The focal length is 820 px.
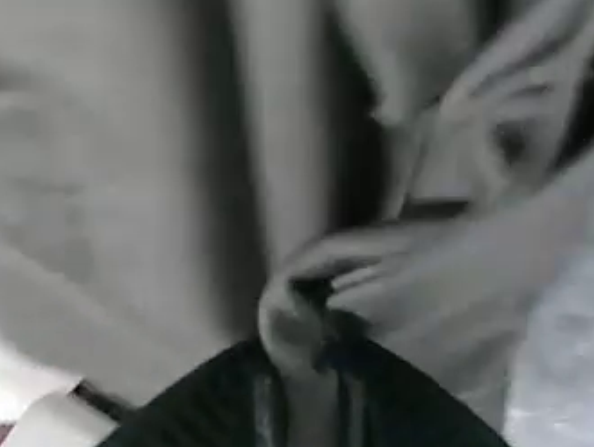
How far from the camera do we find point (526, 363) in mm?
177

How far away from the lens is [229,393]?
0.375 feet

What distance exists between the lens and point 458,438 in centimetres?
10.5

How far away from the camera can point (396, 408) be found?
0.112 m

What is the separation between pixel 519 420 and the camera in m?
0.192

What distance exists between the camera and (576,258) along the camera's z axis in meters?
0.152
